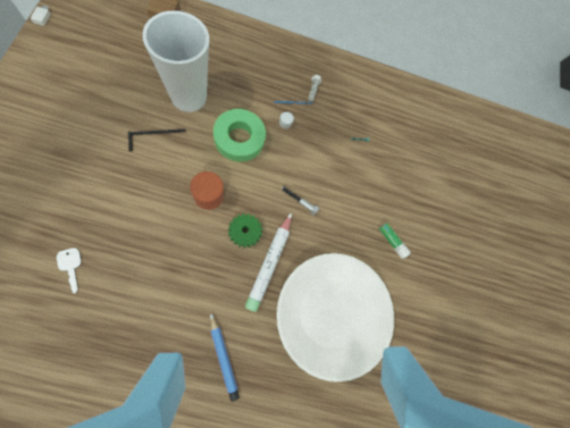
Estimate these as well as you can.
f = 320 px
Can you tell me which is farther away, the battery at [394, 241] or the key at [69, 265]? the battery
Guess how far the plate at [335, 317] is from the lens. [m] approximately 0.39 metres
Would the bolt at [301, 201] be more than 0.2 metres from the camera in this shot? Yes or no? yes
